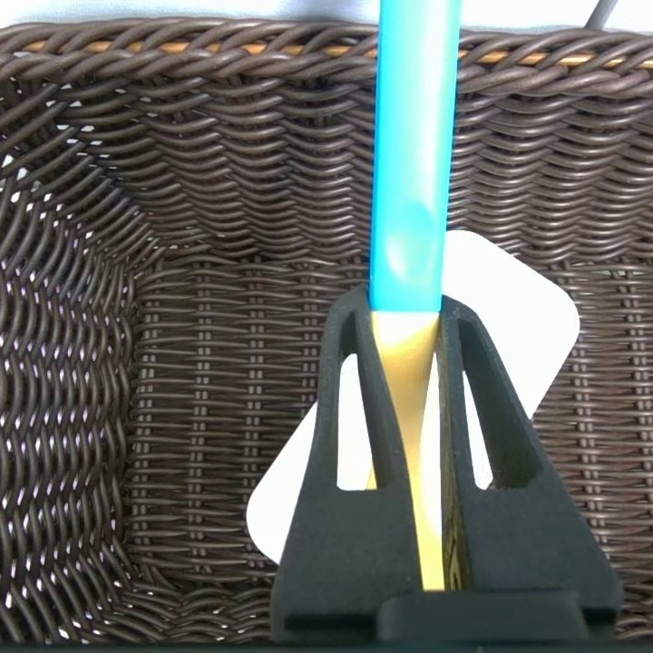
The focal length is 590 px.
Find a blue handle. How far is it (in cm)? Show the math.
Position in the image: (399, 261)
Endpoints: (373, 153), (449, 157)
Apparent size = sqrt((449 - 373)^2 + (157 - 153)^2) = 76 px
True size ≈ 1.4 cm
Distance = focal length * true size / apparent size = 590 * 1.4 / 76 = 10.9 cm
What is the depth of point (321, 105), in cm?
16.3
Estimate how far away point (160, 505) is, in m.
0.224
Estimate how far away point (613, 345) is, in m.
0.237
